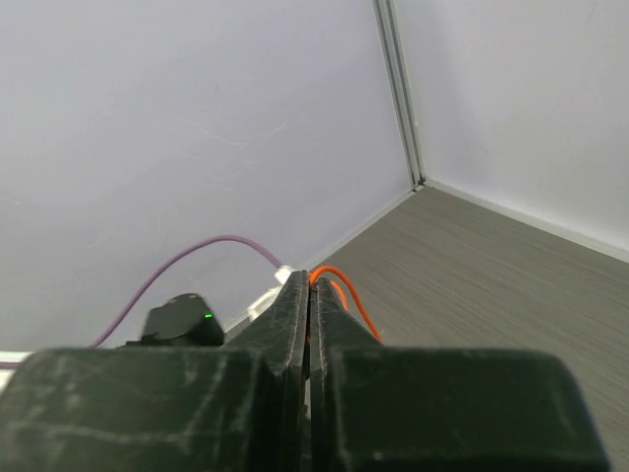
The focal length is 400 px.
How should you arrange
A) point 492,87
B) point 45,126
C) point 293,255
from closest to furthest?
1. point 45,126
2. point 492,87
3. point 293,255

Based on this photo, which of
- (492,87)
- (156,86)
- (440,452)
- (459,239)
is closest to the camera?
(440,452)

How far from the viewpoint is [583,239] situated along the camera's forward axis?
0.711 metres

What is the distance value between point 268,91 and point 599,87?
53.6cm

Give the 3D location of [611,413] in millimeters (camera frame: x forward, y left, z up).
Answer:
(497, -377, -226)

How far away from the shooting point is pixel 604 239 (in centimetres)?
69.4

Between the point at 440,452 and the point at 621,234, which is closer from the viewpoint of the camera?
the point at 440,452

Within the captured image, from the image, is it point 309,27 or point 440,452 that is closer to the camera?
point 440,452

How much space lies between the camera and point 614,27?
515 millimetres

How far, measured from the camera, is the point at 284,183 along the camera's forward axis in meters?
0.848

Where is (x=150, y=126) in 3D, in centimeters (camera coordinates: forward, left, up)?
(66.7, 27.7, 18.5)

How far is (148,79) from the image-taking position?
0.638 m

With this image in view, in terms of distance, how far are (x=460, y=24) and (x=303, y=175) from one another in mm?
409

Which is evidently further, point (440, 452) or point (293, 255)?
point (293, 255)

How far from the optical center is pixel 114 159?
2.159 feet

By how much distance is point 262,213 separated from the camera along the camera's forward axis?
2.782ft

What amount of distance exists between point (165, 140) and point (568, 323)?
722mm

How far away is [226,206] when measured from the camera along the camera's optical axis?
0.798 metres

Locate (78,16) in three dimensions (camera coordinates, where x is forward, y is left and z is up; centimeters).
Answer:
(56.3, 33.7, 31.3)

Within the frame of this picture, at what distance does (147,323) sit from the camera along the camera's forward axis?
381mm

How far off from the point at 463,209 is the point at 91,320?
79.2 cm

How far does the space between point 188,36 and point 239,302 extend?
54.3 centimetres

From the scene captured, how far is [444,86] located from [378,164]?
233 mm
